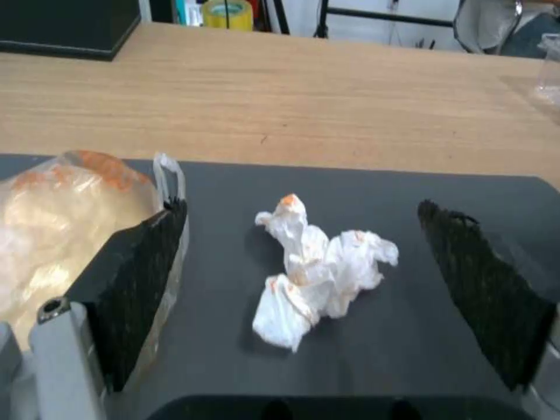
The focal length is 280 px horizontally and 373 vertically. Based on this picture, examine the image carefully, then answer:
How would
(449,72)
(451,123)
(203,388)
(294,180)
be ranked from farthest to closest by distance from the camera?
(449,72) > (451,123) > (294,180) > (203,388)

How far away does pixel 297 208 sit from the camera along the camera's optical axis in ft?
0.48

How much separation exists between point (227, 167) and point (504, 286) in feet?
0.59

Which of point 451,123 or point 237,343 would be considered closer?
point 237,343

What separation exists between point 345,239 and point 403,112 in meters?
0.21

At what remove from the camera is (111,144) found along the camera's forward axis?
0.22 metres

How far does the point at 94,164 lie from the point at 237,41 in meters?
0.29

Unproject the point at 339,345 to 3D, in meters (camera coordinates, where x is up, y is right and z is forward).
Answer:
(-0.053, 0.032, 0.149)

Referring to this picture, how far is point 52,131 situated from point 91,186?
0.506 ft

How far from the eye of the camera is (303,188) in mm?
215

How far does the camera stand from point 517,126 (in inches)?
13.80

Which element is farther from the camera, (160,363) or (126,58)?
(126,58)

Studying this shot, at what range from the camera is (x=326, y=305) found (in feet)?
0.47

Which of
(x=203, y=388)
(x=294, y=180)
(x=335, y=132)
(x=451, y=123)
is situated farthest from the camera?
(x=451, y=123)

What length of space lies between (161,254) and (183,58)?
28.0 centimetres

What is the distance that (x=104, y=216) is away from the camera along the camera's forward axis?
0.11 meters

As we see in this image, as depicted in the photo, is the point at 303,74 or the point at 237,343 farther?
the point at 303,74

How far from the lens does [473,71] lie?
444mm

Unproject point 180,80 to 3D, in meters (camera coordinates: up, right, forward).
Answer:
(0.102, -0.102, 0.295)

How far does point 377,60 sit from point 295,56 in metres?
0.12

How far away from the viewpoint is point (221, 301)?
0.508 feet

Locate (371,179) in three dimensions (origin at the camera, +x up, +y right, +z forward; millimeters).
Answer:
(20, 76, 234)

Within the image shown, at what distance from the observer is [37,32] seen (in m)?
0.30
